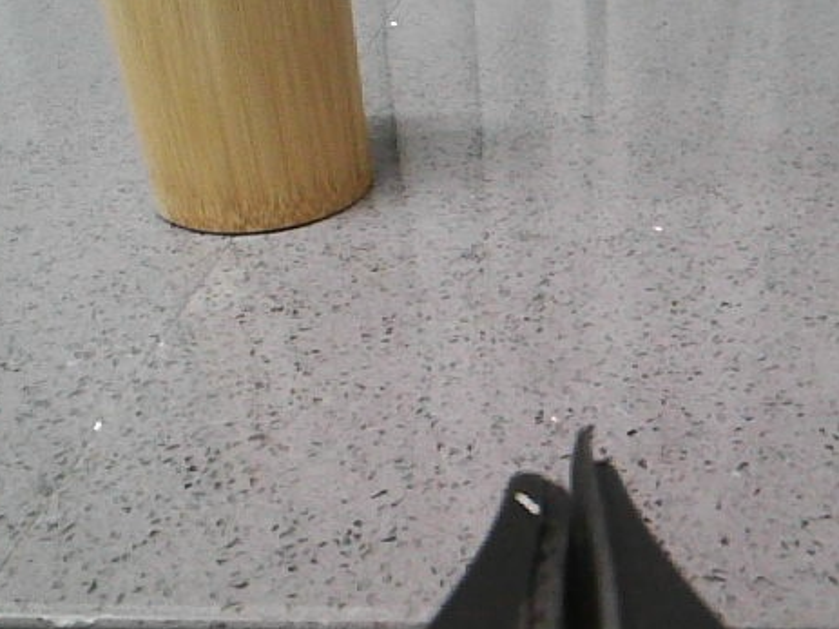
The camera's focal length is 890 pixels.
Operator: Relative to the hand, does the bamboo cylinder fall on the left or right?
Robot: left
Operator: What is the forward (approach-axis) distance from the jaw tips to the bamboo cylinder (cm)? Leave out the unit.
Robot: 19.0
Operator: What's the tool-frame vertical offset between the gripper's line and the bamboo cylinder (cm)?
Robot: up: 4.6
